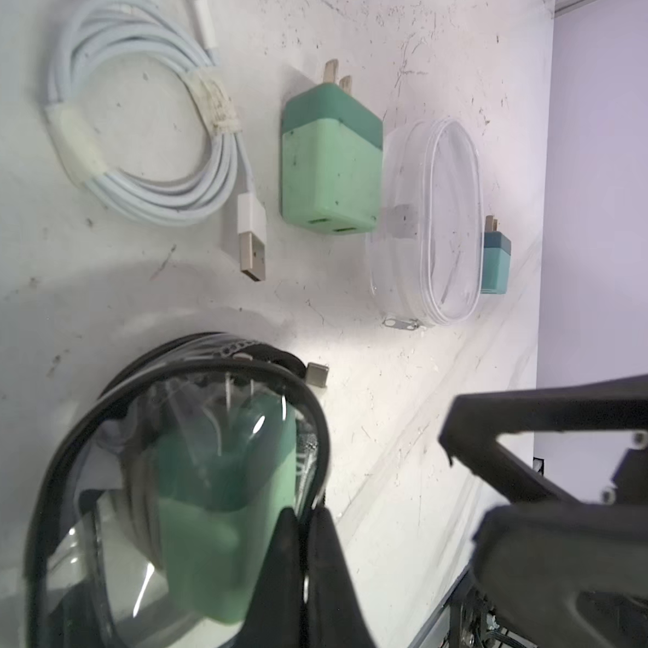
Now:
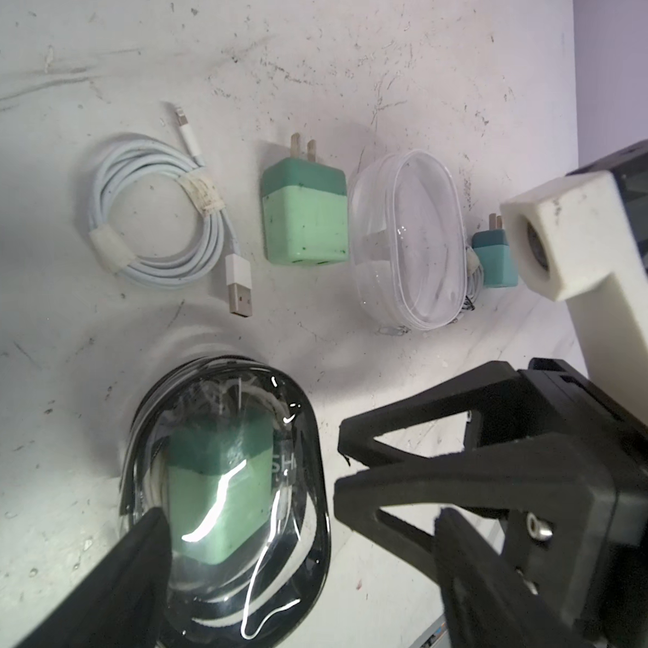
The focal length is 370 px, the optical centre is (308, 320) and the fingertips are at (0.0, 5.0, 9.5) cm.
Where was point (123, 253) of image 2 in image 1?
[98, 156]
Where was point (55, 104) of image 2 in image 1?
out of view
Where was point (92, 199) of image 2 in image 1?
[58, 58]
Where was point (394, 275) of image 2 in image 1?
[422, 258]
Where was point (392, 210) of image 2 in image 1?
[427, 181]
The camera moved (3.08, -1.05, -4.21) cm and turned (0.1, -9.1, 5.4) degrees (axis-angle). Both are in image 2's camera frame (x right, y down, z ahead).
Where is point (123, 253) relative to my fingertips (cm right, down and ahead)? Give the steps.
Match in image 1: (98, 156)
Lens distortion: small
Without the rotation = (98, 156) rotated by (-0.1, 9.1, -5.4) degrees = (157, 185)
Parallax in y = 185 − 253 = -68 px
Pixels from centre = 185 − 320 = -135 px
Depth = (focal length × move down − pixels from centre × move ahead) / parallax = (370 × (-1.05) − (-135) × (-4.21)) / (-68) = (-388.5 − 568.35) / (-68) = -956.85 / (-68) = 14.1 cm
Right of the camera ≈ -7.0 cm
Down from the camera ≈ -2.4 cm
Offset = (right, down, depth) − fingertips = (-7.0, -2.4, 14.1) − (0.0, 5.0, 9.5) = (-7.0, -7.4, 4.6) cm
Between the fingers? no
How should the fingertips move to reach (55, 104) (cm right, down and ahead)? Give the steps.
Match in image 1: out of view, so can't triangulate
Estimated depth ≈ 13.8 cm
Right of the camera ≈ -9.4 cm
Down from the camera ≈ -7.5 cm
Offset = (right, down, depth) − fingertips = (-9.4, -7.5, 13.8) − (0.0, 5.0, 9.5) = (-9.4, -12.5, 4.3) cm
Between the fingers? no
